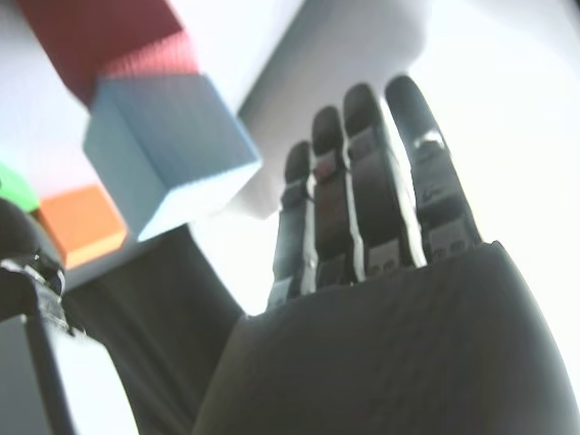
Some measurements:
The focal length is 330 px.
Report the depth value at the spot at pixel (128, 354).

87.4 cm

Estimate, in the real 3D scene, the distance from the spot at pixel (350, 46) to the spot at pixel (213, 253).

46.7 cm

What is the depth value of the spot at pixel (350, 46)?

42.4 cm

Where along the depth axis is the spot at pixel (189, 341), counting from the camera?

93.9 cm

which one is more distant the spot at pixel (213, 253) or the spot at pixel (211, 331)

The spot at pixel (211, 331)

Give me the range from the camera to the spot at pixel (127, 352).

87.5 cm

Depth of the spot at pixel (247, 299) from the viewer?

73.9 cm

